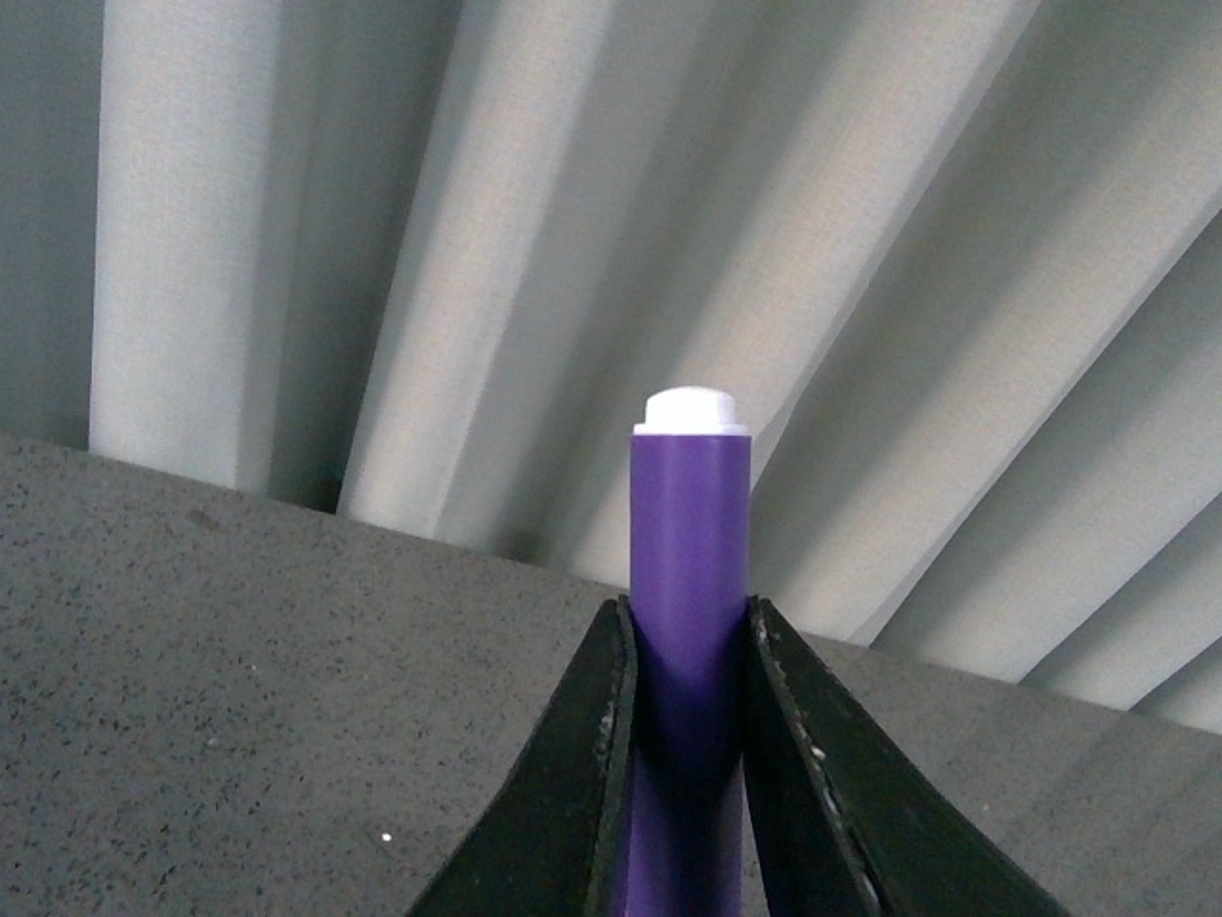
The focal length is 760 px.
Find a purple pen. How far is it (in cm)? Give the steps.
Location: (690, 444)
Endpoints: (640, 652), (740, 653)
Size in pixels = √((740 - 640)² + (653 - 652)²) = 100 px
True size ≈ 1.2 cm
Distance = focal length × true size / size in pixels = 760 × 1.2 / 100 = 9.1 cm
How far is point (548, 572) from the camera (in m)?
0.417
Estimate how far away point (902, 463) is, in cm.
41.3
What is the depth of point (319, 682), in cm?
29.5
